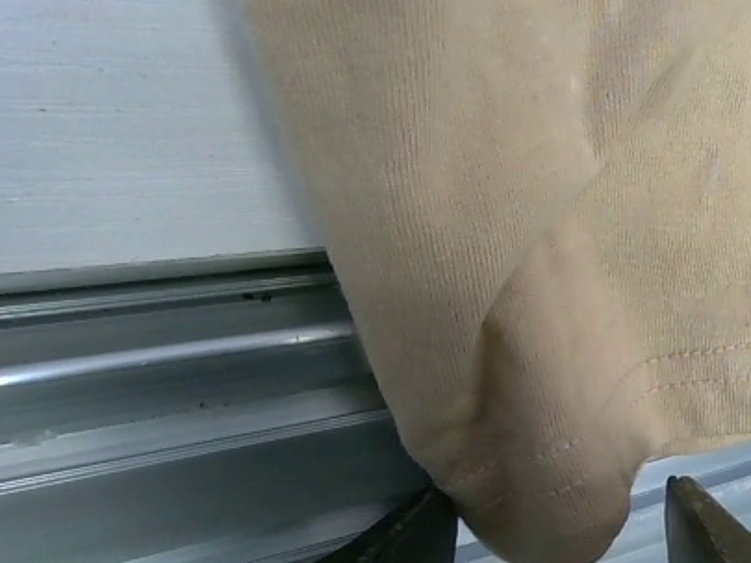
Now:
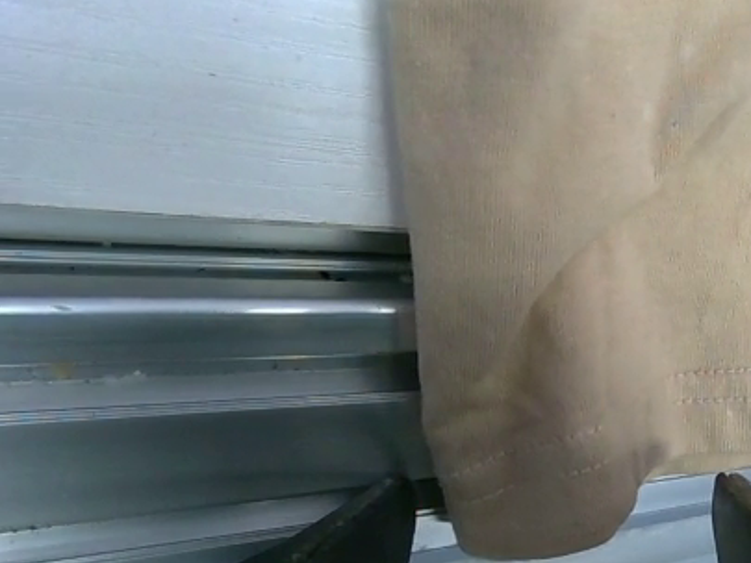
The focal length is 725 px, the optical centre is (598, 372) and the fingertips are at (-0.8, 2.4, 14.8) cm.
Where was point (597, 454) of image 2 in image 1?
[575, 469]
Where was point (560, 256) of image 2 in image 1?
[497, 264]
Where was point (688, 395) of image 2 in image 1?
[664, 380]
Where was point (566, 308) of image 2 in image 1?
[520, 315]
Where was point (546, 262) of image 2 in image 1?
[481, 273]
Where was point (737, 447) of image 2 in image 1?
[722, 429]
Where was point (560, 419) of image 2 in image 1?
[532, 437]
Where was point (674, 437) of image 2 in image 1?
[654, 428]
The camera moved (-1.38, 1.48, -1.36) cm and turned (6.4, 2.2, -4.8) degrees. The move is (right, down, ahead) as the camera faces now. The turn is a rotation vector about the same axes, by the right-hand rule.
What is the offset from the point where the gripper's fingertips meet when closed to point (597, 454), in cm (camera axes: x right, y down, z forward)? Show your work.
In image 1: (575, 469)
Lens distortion: small
With the camera's turn undone = (575, 469) rotated by (-6.4, -2.2, 4.8) degrees = (535, 550)
Parallax in y = 550 − 454 = 96 px
Pixels from centre = 550 − 372 = 178 px
Depth = (focal length × move down − pixels from centre × move ahead) / parallax = (725 × 1.48 − 178 × (-1.36)) / 96 = (1073 − (-242.08)) / 96 = 1315.08 / 96 = 13.7 cm
Right of the camera = (x − centre x) × depth / focal length = (597 − 598) × 13.7 / 725 = 0.0 cm
Down from the camera = (y − centre y) × depth / focal length = (454 − 372) × 13.7 / 725 = 1.5 cm
From the fingertips = (right, down, depth) − fingertips = (0.0, 1.5, 13.7) − (-0.8, 2.4, 14.8) = (0.8, -0.9, -1.1) cm
Between the fingers? maybe
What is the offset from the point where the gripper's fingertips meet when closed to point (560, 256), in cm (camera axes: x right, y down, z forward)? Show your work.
In image 1: (497, 264)
Lens distortion: small
With the camera's turn undone = (497, 264) rotated by (-6.4, -2.2, 4.8) degrees = (476, 336)
Parallax in x = 476 − 560 = -84 px
Pixels from centre = 476 − 598 = -122 px
Depth = (focal length × move right − pixels from centre × move ahead) / parallax = (725 × (-1.38) − (-122) × (-1.36)) / (-84) = (-1000.5 − 165.92) / (-84) = -1166.42 / (-84) = 13.9 cm
Right of the camera = (x − centre x) × depth / focal length = (560 − 598) × 13.9 / 725 = -0.7 cm
Down from the camera = (y − centre y) × depth / focal length = (256 − 372) × 13.9 / 725 = -2.2 cm
From the fingertips = (right, down, depth) − fingertips = (-0.7, -2.2, 13.9) − (-0.8, 2.4, 14.8) = (0.1, -4.6, -0.9) cm
Between the fingers? no
